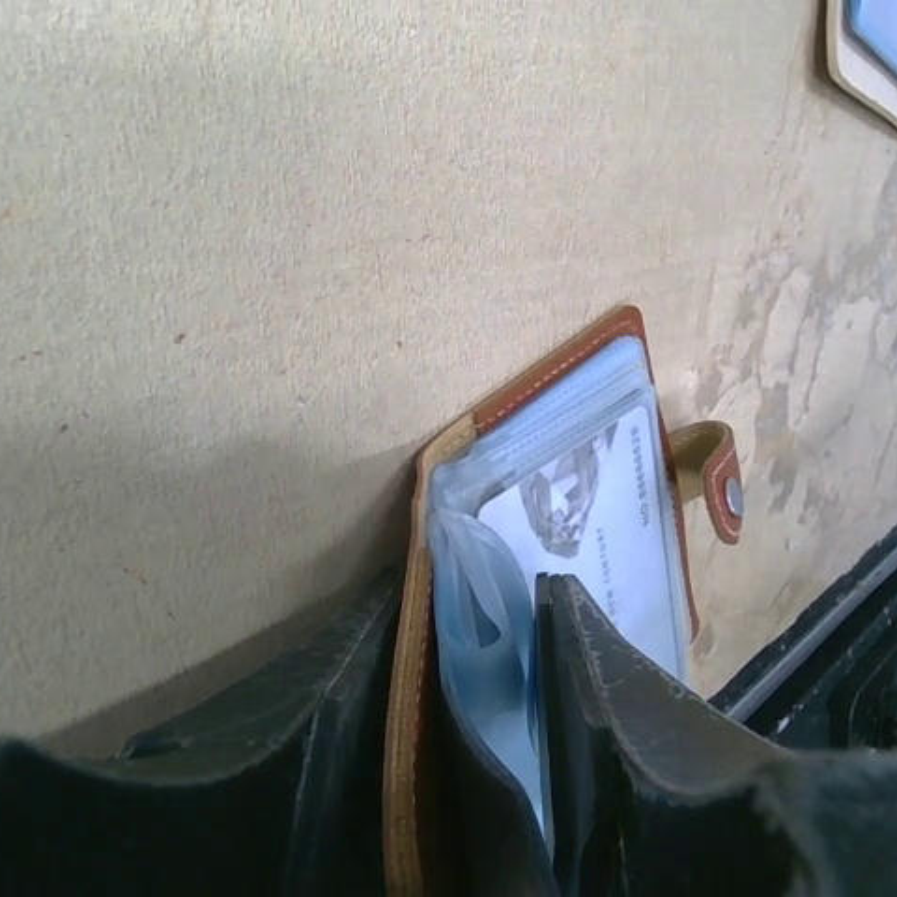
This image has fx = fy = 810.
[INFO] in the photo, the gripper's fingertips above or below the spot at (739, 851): above
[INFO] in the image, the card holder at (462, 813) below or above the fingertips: below
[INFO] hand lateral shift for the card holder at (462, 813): 0.1 centimetres to the left
